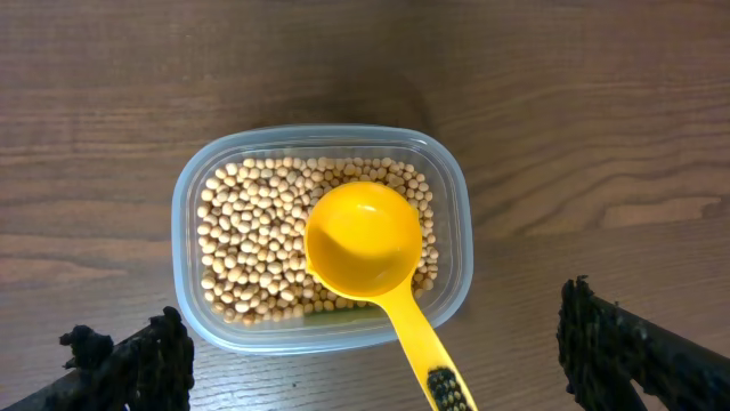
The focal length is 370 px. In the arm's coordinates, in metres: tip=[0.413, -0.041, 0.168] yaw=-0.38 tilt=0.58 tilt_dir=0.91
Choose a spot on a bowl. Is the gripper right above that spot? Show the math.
Bowl: pixel (350, 329)
Going straight down, the gripper lands at: (324, 289)
Gap right in the picture ≈ 0.014 m
Gap up in the picture ≈ -0.020 m
Picture right, in the arm's axes = (cos(yaw), sin(yaw)) = (cos(-0.38), sin(-0.38)) = (0.929, -0.371)
Picture up, in the arm's axes = (-sin(yaw), cos(yaw)) = (0.371, 0.929)
Move = gap right × picture right + gap up × picture up = 0.014 × (0.929, -0.371) + (-0.020) × (0.371, 0.929) = (0.006, -0.024) m
New position = tip + move = (0.413, -0.041) + (0.006, -0.024) = (0.419, -0.065) m
Length of the move = √(0.006² + (-0.024)²) = 0.025 m
Lined up (within 0.02 m)? 0.025 ≥ 0.02, so no
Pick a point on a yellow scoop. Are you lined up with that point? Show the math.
Yellow scoop: pixel (363, 227)
Going straight down, the gripper lands at: (324, 289)
Gap right in the picture ≈ 0.020 m
Gap up in the picture ≈ 0.036 m
Picture right, in the arm's axes = (cos(yaw), sin(yaw)) = (cos(-0.38), sin(-0.38)) = (0.929, -0.371)
Picture up, in the arm's axes = (-sin(yaw), cos(yaw)) = (0.371, 0.929)
Move = gap right × picture right + gap up × picture up = 0.020 × (0.929, -0.371) + 0.036 × (0.371, 0.929) = (0.032, 0.026) m
New position = tip + move = (0.413, -0.041) + (0.032, 0.026) = (0.445, -0.015) m
Length of the move = √(0.032² + 0.026²) = 0.041 m
Lined up (within 0.02 m)? 0.041 ≥ 0.02, so no
